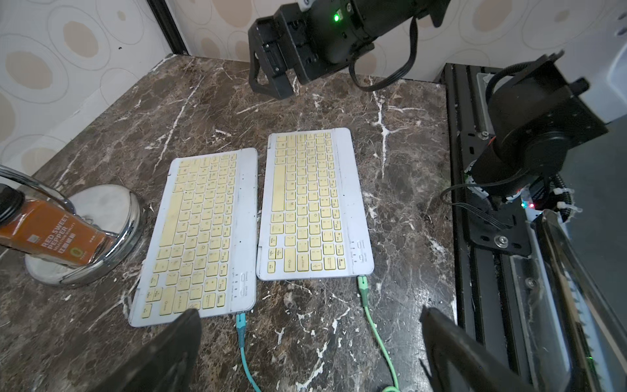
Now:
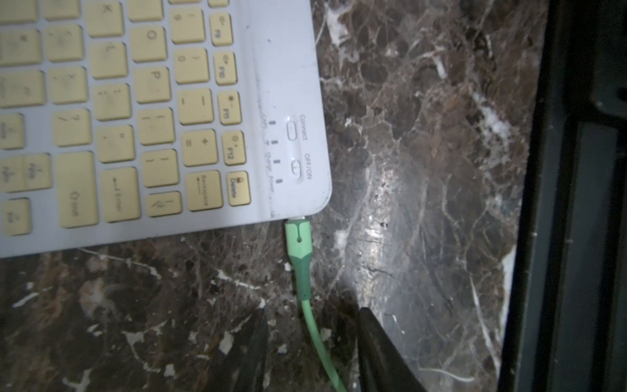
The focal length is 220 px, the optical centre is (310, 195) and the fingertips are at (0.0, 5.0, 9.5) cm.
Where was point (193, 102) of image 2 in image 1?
[327, 234]
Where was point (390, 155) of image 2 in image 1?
[395, 255]
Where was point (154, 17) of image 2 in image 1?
[316, 210]
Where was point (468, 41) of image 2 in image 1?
[421, 217]
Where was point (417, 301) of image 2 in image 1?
[413, 316]
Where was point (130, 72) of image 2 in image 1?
[308, 225]
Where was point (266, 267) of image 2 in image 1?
[350, 294]
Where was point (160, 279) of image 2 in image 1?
[311, 294]
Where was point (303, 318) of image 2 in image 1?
[366, 317]
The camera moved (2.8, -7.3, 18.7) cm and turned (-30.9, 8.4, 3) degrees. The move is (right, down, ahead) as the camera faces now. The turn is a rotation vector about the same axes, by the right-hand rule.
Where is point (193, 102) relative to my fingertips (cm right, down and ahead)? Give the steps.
In image 1: (327, 234)
Lens distortion: small
Without the rotation = (327, 234) rotated by (30.9, -8.4, -3) degrees = (293, 111)
Shift in x = 293 - 193 = 100 px
Pixels from centre = 293 - 310 = -17 px
Depth = (focal length * move right - pixels from centre * move ahead) / shift = (220 * 2.8 - (-17) * 18.7) / 100 = (616 - (-317.9)) / 100 = 933.9 / 100 = 9.3 cm
Right of the camera ~ -5.0 cm
Down from the camera ~ -3.7 cm
Offset = (right, down, depth) - fingertips = (-5.0, -3.7, 9.3) - (0.0, 5.0, 9.5) = (-5.0, -8.7, -0.2) cm
Would the fingertips close on that exact spot? no
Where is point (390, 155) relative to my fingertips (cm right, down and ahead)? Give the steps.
In image 1: (395, 255)
Lens distortion: small, but non-square pixels can throw off triangulation
Estimated depth ~ 10.6 cm
Right of the camera = (x - centre x) * depth / focal length = (390 - 310) * 10.6 / 220 = 3.9 cm
Down from the camera = (y - centre y) * depth / focal length = (155 - 195) * 10.6 / 220 = -1.9 cm
Offset = (right, down, depth) - fingertips = (3.9, -1.9, 10.6) - (0.0, 5.0, 9.5) = (3.9, -6.9, 1.1) cm
Would the fingertips close on that exact spot? no
